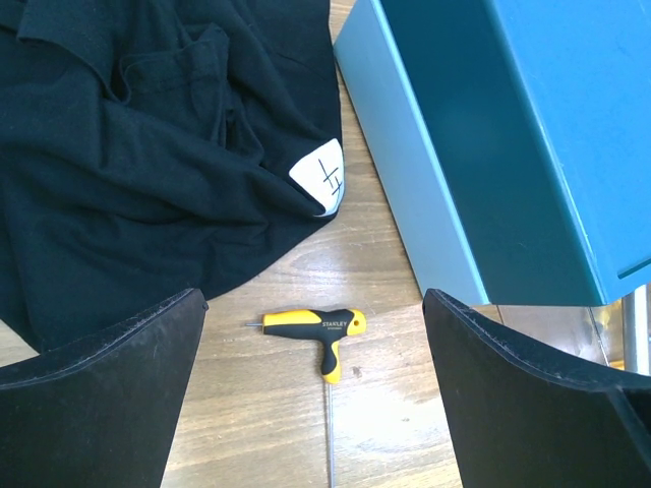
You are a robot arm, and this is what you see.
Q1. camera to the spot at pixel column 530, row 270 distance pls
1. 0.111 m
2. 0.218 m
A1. 2. 0.218 m

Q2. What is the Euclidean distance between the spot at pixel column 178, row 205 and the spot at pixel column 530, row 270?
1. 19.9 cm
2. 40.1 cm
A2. 1. 19.9 cm

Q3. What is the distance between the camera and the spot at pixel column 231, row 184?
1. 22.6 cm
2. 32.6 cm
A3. 1. 22.6 cm

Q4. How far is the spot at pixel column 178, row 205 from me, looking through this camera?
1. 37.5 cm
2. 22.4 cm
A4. 2. 22.4 cm

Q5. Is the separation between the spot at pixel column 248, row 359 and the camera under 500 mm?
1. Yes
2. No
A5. 1. Yes

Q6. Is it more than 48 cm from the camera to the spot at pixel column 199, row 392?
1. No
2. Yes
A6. 1. No

